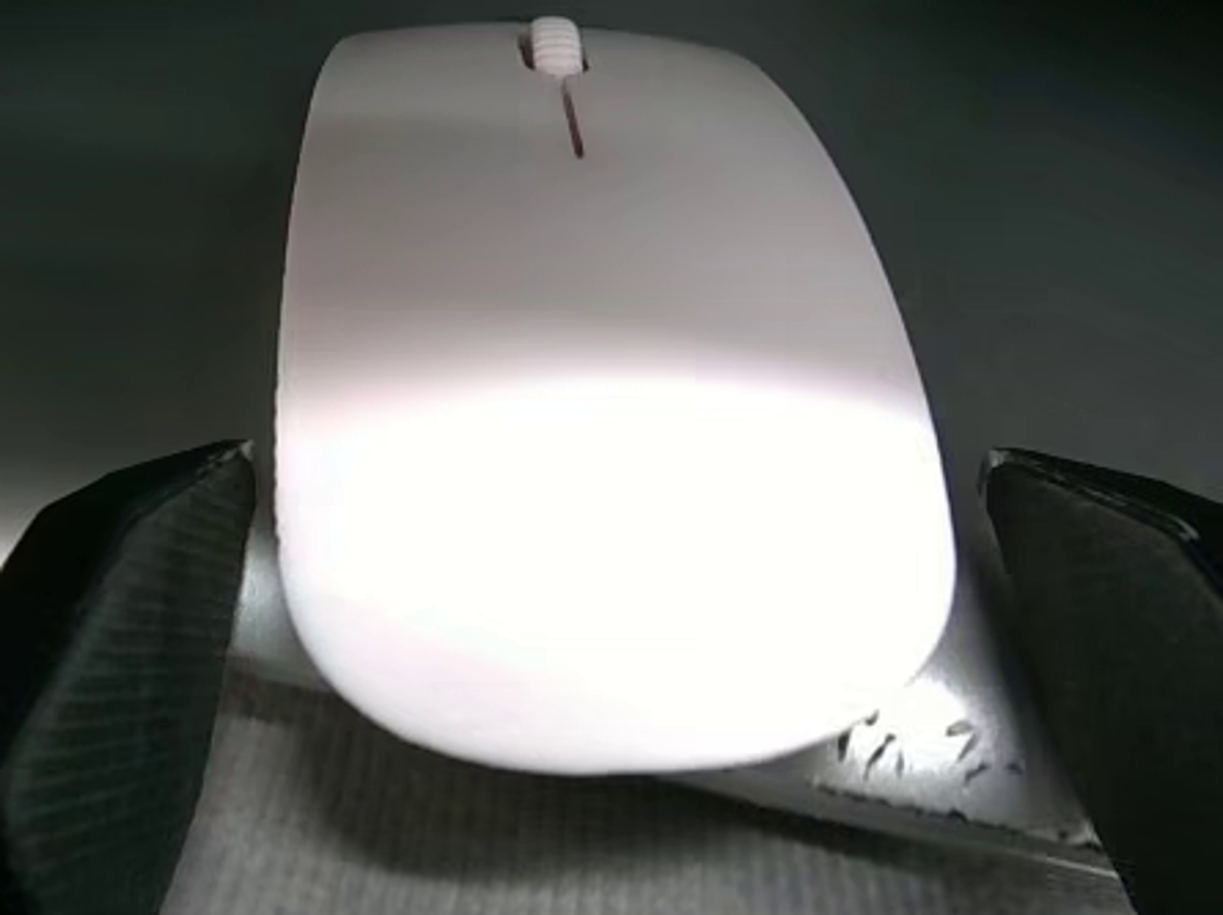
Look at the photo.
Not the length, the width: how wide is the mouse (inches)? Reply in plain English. The real width of the mouse is roughly 2.2 inches.
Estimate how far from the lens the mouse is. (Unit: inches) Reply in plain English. The depth of the mouse is 3.4 inches.
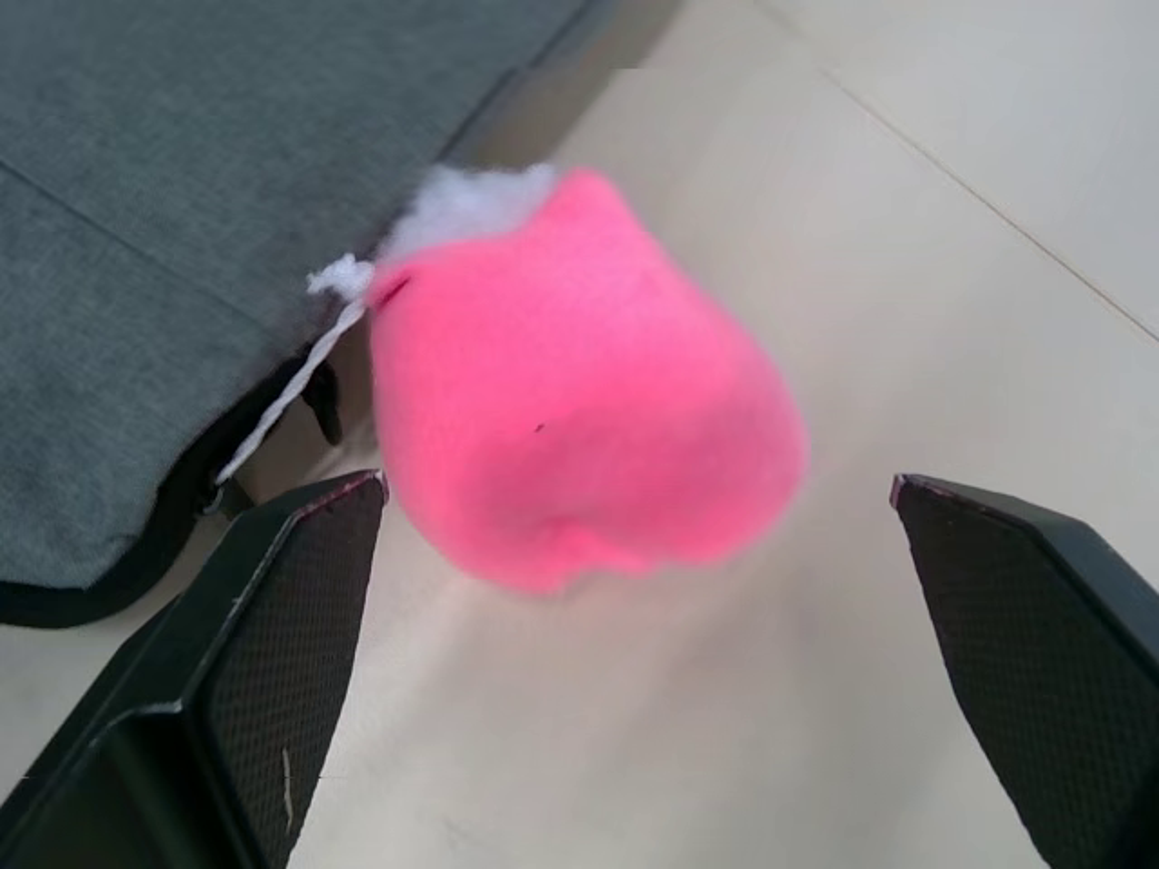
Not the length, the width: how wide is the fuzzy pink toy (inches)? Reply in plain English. The real width of the fuzzy pink toy is roughly 3.5 inches.
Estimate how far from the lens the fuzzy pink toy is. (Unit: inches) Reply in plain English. The depth of the fuzzy pink toy is 4.7 inches.
